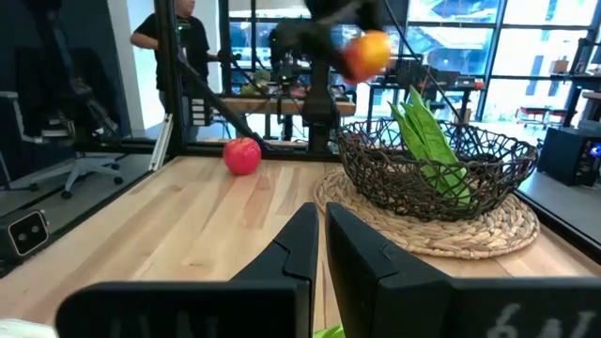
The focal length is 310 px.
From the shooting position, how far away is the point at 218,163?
0.709m

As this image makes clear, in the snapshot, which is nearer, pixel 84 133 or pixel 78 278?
pixel 78 278

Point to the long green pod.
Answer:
(427, 141)

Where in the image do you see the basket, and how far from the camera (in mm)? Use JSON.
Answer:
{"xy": [437, 164], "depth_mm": 393}

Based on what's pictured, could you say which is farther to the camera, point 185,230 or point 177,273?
point 185,230

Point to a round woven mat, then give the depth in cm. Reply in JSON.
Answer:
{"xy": [441, 230], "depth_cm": 45.0}

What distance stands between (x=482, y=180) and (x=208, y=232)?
0.377 m

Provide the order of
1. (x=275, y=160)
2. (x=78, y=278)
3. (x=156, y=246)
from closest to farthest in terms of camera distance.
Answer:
(x=78, y=278) < (x=156, y=246) < (x=275, y=160)

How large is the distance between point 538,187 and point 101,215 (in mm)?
3275

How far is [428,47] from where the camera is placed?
3.928 meters

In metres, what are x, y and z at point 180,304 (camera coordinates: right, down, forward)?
(-0.014, 0.016, 0.037)

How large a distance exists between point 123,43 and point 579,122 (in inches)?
188.94

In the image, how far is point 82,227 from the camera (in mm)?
428

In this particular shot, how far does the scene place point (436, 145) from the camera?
47.8cm

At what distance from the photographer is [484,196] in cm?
41.5

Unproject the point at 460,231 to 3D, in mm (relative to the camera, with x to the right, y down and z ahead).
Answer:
(231, 87, 444)

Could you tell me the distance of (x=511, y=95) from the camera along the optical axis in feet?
12.910

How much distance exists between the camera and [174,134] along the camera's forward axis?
74.0 centimetres

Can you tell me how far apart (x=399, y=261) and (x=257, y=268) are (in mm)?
30

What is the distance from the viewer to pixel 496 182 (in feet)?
1.307
